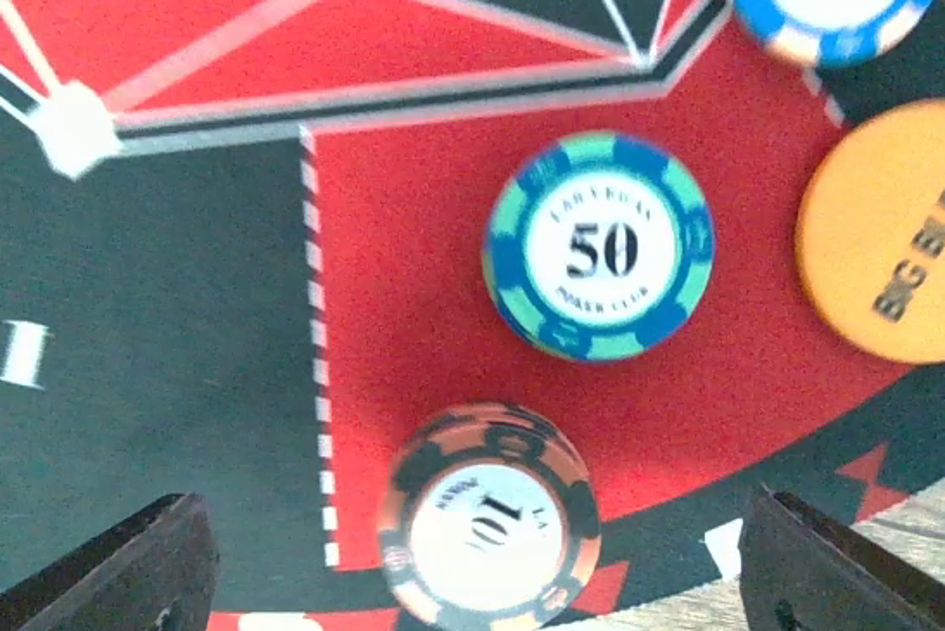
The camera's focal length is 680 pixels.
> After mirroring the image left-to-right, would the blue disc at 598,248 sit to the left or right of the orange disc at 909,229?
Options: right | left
right
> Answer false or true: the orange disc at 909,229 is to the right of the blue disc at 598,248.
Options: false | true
true
